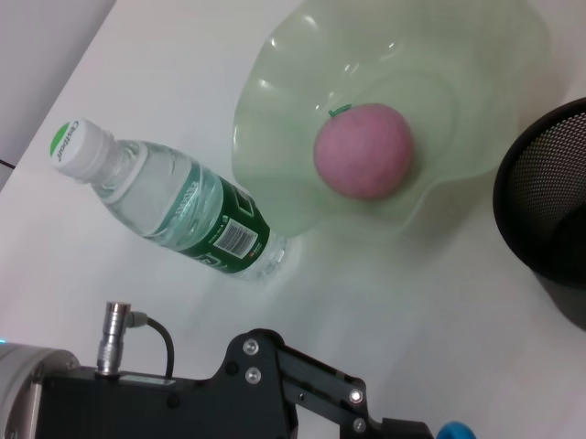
Give me the width of the peach, please. I need it in centimetres. Answer in a sentence. -> The physical width of the peach comes out to 6.5 cm.
Which is closest to the camera between the green fruit plate and the peach? Answer in a sentence. -> Of the two, the green fruit plate and the peach, the one nearest the camera is the peach.
